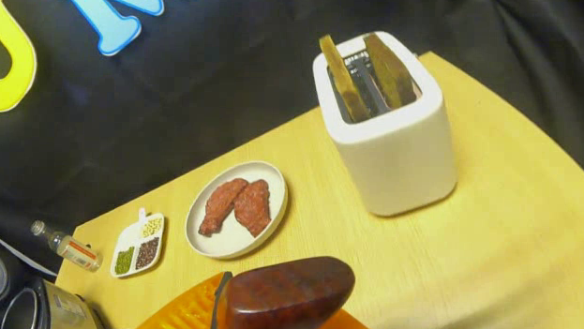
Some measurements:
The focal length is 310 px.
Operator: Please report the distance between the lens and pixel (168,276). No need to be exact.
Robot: The picture puts pixel (168,276) at a depth of 472 mm.
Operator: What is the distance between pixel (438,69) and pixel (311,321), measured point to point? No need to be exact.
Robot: The 3D distance between pixel (438,69) and pixel (311,321) comes to 579 mm.
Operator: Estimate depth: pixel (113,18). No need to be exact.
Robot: In camera coordinates, pixel (113,18) has a depth of 459 mm.
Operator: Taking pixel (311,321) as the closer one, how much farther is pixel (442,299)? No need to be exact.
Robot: Subtracting the depth of pixel (311,321) from that of pixel (442,299) gives 184 mm.
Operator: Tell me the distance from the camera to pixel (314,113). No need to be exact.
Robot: Pixel (314,113) has a depth from the camera of 620 mm.
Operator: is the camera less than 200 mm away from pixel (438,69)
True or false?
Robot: False.
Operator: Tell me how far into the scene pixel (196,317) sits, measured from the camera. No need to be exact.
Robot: Looking through the camera, pixel (196,317) is about 96 mm away.
